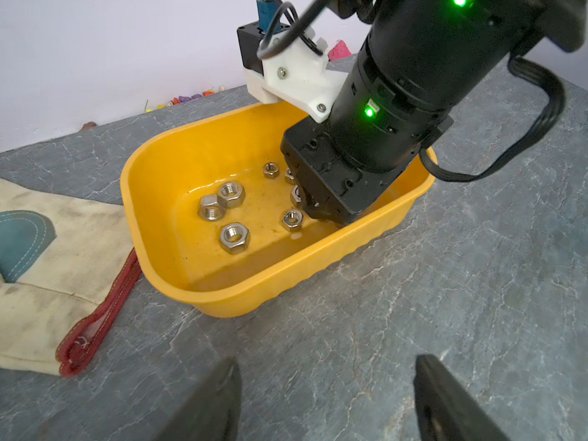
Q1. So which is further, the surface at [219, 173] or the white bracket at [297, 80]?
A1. surface at [219, 173]

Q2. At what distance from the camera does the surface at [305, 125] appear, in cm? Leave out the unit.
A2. 17.1

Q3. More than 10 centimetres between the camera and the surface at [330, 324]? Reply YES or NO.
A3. YES.

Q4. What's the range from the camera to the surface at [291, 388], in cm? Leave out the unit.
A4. 20.4

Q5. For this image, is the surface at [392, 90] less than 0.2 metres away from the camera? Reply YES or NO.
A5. YES.

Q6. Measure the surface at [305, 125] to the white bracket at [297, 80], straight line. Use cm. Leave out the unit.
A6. 2.9

